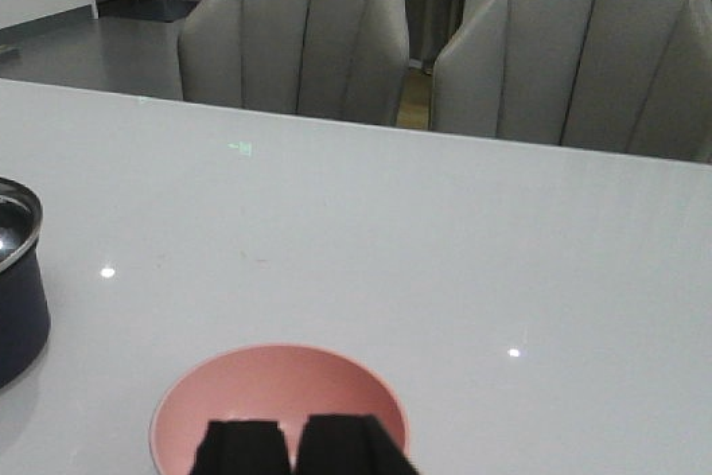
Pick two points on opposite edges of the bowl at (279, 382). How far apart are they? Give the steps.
Actual size ~ 13.3 cm
Edge pixels: (150, 431), (388, 387)
Size in the image = sqrt((388 - 150)**2 + (431 - 387)**2) = 242 px
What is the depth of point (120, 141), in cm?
85.8
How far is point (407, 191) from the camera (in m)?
0.726
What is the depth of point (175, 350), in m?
0.492
